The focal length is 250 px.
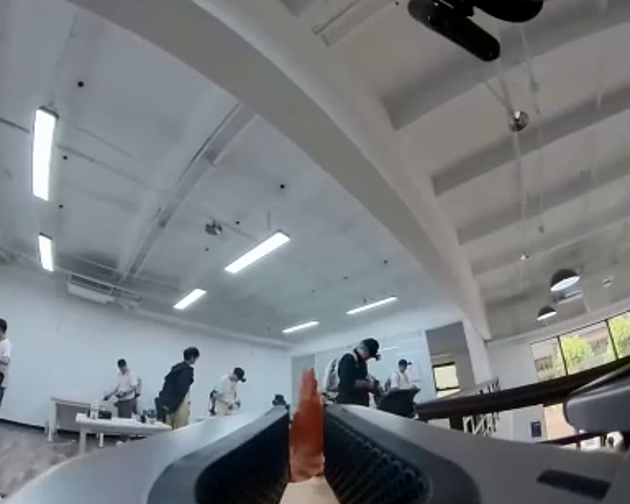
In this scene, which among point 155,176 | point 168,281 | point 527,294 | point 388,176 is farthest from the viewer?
point 527,294

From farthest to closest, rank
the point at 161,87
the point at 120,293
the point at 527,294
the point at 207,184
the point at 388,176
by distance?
the point at 527,294 → the point at 120,293 → the point at 207,184 → the point at 161,87 → the point at 388,176

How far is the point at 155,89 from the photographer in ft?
6.234

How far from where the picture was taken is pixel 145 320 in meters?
4.643

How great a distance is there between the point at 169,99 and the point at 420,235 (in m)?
2.574

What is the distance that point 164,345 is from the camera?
4.713 meters

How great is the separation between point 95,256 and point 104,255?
221mm

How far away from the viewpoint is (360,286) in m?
6.118

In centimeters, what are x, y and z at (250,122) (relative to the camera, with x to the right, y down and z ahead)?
(-61.7, -128.2, 229.4)

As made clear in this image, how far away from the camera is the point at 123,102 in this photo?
1.906 m

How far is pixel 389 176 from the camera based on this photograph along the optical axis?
1537 mm

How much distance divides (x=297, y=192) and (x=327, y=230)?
3.278ft

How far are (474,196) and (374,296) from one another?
3.580 m

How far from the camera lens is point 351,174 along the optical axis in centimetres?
135.6

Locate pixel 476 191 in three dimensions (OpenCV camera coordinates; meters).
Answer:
(2.554, -1.023, 3.589)

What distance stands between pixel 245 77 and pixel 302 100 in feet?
0.827

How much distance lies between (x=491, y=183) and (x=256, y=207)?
3632mm

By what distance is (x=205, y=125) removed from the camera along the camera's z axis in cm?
233.2

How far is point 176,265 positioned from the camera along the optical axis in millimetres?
4641

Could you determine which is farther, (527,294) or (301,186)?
(527,294)

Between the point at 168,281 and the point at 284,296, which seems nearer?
the point at 168,281

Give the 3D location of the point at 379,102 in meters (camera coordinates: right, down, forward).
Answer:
(0.693, -1.615, 2.489)
